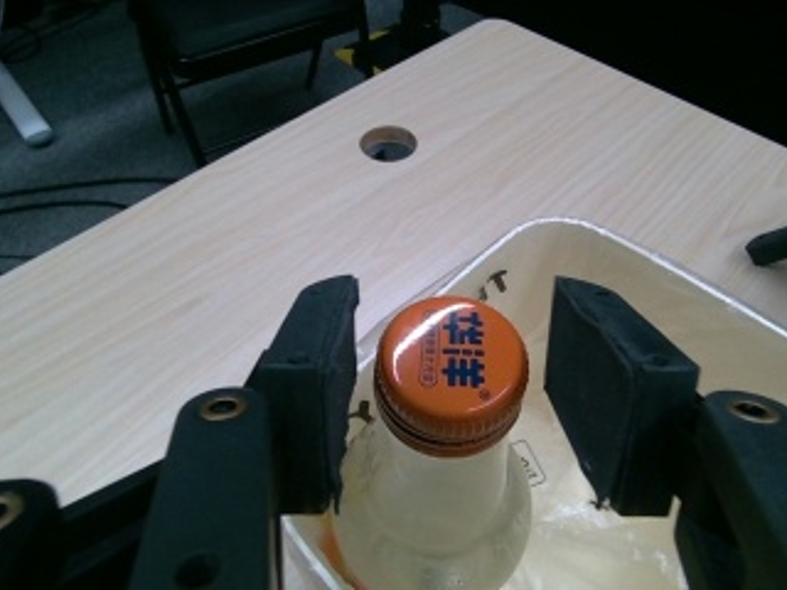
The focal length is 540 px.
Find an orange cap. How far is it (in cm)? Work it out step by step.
Position in the image: (448, 355)
Opposite edges: (434, 452), (465, 298)
Apparent size = √((465 - 434)² + (452 - 298)²) = 157 px
Actual size ≈ 2.8 cm
Depth = focal length · actual size / apparent size = 540 · 2.8 / 157 = 9.6 cm
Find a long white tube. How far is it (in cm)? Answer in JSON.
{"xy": [33, 129], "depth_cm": 142.3}
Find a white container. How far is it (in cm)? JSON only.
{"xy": [566, 251], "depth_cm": 21.8}
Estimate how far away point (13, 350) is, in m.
0.339
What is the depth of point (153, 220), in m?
0.408
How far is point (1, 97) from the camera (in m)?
1.501
